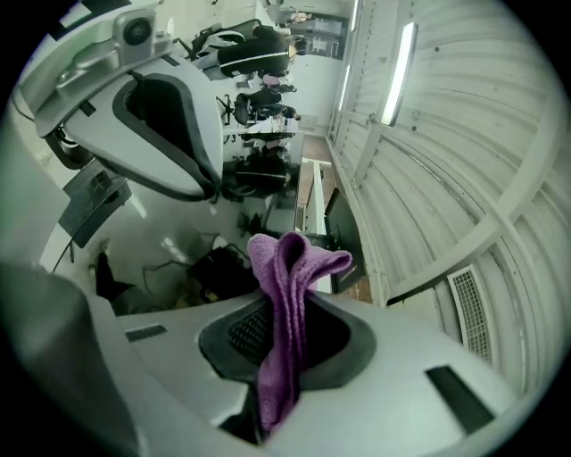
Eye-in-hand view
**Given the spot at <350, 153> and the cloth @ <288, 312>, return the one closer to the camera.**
cloth @ <288, 312>

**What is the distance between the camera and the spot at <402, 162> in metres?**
1.15

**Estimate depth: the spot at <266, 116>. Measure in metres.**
2.77

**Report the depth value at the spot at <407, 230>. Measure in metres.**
1.04

